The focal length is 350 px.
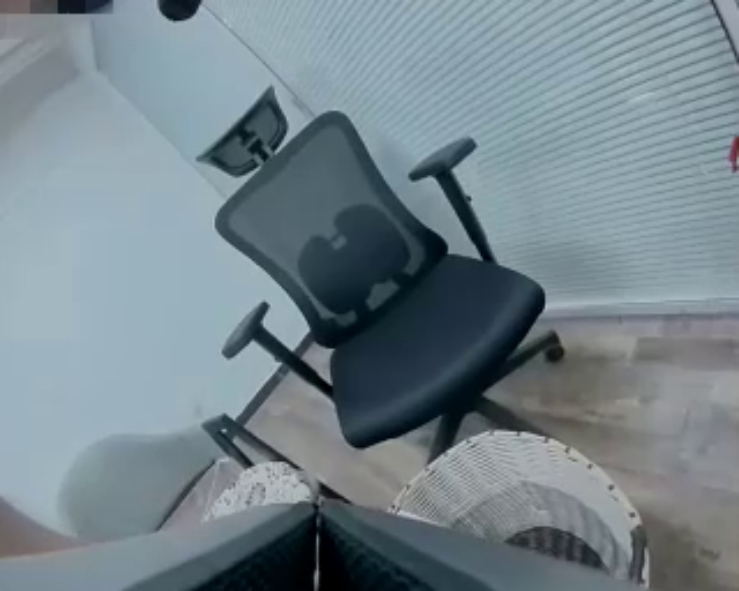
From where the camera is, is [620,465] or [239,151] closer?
[620,465]

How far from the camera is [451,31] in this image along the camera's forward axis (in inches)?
29.06

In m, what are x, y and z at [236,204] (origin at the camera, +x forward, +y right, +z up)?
(1.068, -0.419, 0.302)

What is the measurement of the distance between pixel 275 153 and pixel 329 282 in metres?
0.515

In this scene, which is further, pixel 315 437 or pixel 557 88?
pixel 315 437

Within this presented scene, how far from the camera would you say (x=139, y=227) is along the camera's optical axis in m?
1.991

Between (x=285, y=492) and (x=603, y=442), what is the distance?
775 mm

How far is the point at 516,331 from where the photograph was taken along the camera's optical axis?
2.098ft

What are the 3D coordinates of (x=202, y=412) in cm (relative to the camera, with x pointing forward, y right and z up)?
(211.9, -113.4, -78.4)

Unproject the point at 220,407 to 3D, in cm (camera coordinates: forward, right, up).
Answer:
(218.8, -102.2, -76.6)

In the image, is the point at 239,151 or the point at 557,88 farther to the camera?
the point at 239,151

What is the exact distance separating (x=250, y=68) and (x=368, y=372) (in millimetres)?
1148

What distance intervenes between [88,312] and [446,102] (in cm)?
223.4

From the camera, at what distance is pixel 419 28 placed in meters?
0.774

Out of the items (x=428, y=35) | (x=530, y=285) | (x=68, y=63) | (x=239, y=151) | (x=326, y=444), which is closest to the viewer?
(x=530, y=285)

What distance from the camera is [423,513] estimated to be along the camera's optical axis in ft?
1.702

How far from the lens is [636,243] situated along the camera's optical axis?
2.770ft

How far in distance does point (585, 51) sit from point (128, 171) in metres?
2.454

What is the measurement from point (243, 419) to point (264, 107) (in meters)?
1.978

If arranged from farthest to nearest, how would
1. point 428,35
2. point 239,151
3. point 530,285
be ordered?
point 239,151 > point 428,35 > point 530,285

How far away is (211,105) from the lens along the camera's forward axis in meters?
1.437

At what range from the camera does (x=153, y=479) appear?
71.2 centimetres

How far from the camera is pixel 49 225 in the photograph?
168.9cm
